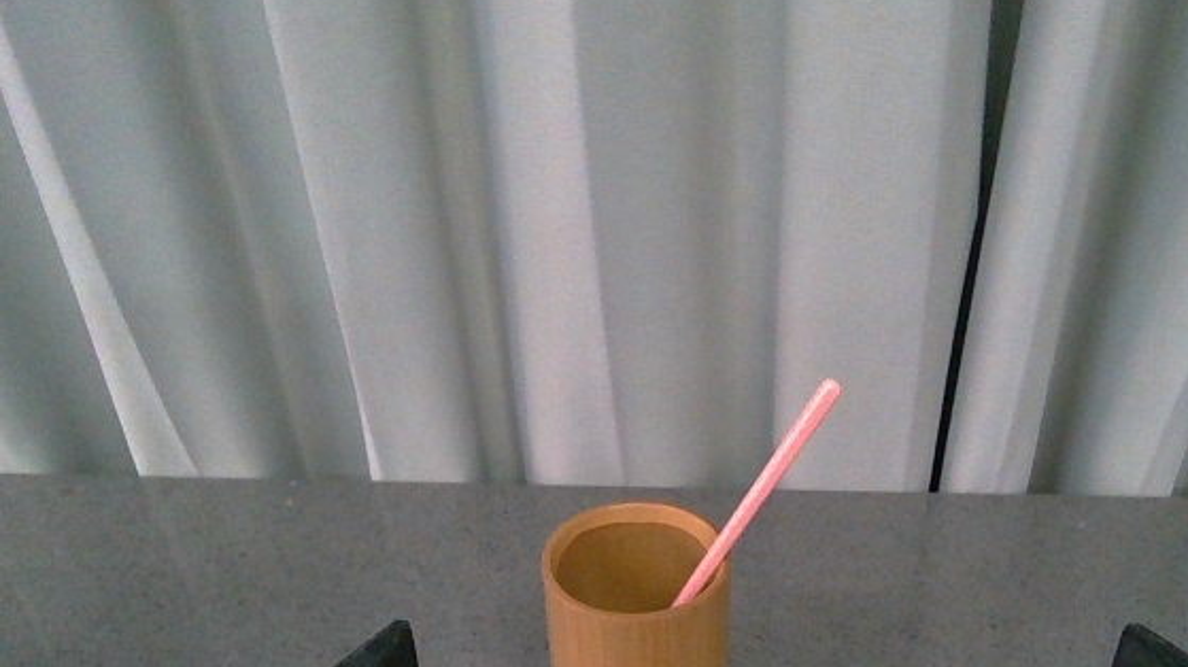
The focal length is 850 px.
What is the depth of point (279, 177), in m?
0.588
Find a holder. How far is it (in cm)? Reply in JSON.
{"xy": [634, 665], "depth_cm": 33.6}
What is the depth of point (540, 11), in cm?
47.4
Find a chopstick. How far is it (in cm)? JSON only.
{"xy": [759, 489], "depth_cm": 33.5}
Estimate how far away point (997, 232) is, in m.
0.548
